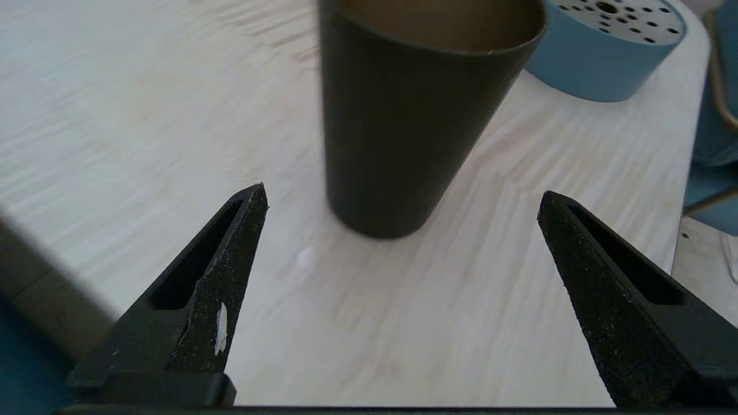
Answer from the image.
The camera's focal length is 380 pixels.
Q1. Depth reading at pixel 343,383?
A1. 156 millimetres, roughly.

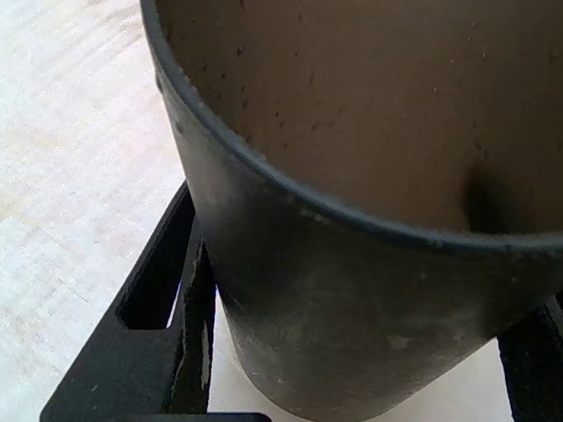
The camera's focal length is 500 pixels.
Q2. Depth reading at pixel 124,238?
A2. 188 millimetres, roughly.

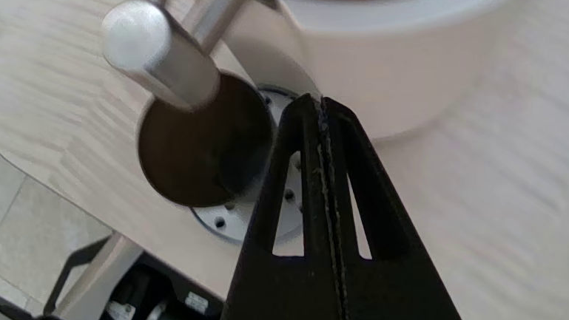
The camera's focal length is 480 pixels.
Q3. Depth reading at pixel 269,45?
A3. 249 millimetres, roughly.

